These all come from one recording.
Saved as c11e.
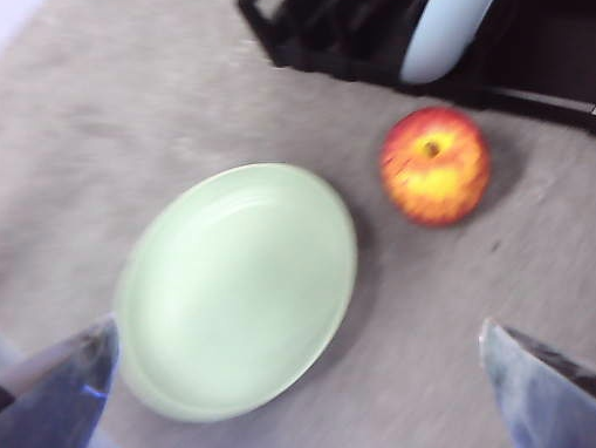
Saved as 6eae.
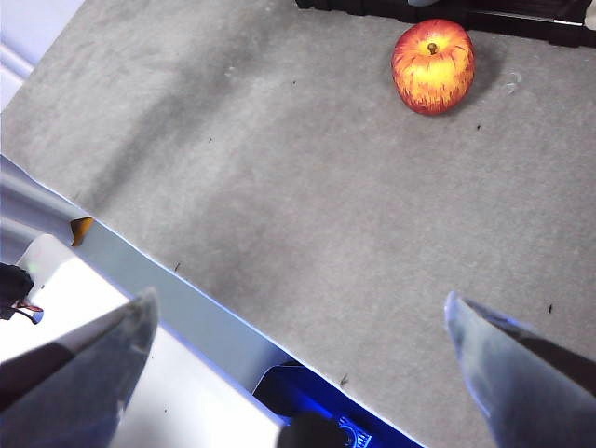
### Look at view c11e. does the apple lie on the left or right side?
right

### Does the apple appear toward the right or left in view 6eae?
right

